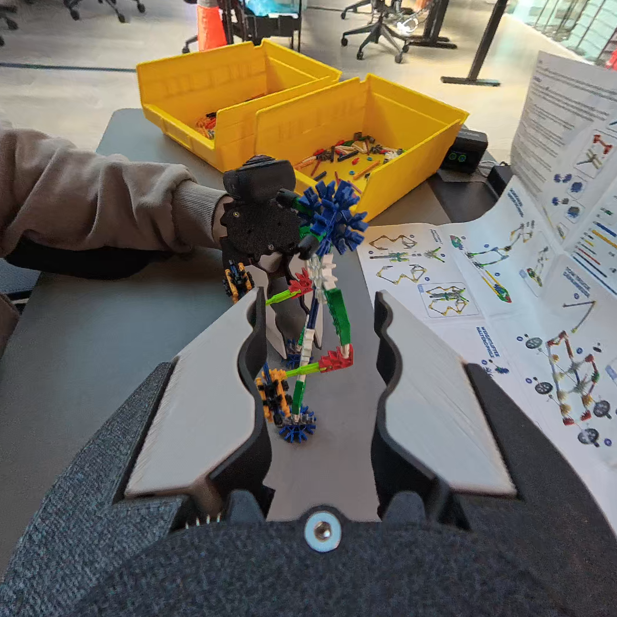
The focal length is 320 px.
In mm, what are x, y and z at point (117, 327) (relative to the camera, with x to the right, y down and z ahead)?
(-212, 23, 366)

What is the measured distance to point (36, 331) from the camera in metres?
0.357

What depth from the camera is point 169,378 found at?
88 millimetres

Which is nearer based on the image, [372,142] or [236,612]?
[236,612]

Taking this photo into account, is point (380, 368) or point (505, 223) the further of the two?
point (505, 223)

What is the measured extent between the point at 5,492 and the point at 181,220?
11.73 inches

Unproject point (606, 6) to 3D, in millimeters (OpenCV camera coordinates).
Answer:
(3363, -3375, 3659)

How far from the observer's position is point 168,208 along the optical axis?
37.9 cm

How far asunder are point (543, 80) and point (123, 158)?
1.623ft

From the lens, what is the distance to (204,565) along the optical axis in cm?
4.6

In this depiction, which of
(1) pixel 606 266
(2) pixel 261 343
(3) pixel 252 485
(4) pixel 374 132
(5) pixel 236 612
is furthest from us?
(4) pixel 374 132

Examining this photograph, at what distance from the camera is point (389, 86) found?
602 mm

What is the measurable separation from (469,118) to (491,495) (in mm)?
3118

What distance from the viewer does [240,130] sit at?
0.527 metres

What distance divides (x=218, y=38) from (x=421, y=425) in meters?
2.948

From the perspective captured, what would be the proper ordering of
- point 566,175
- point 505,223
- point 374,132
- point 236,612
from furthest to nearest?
1. point 374,132
2. point 505,223
3. point 566,175
4. point 236,612

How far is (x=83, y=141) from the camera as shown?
1.921m

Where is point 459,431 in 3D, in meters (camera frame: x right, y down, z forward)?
(0.035, 0.028, 0.070)

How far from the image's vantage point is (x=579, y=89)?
0.314 m

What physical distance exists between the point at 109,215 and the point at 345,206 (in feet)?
1.089

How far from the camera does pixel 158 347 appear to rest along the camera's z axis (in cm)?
35.2

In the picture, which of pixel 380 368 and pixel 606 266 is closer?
pixel 380 368

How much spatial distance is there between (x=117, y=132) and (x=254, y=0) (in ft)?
7.503
